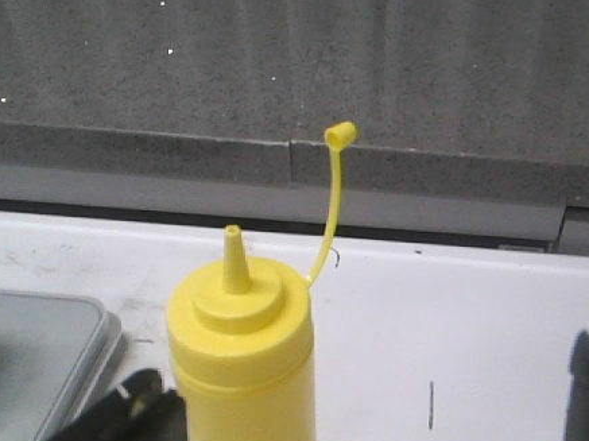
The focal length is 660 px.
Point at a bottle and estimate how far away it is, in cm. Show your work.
Location: (241, 332)
Edges: (168, 330), (313, 345)
Apparent size = sqrt((313 - 168)^2 + (345 - 330)^2) = 146 px
Real size ≈ 6.1 cm
Depth = focal length * real size / apparent size = 660 * 6.1 / 146 = 27.6 cm
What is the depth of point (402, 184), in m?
0.526
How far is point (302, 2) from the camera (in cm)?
75.5
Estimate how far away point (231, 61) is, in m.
0.626
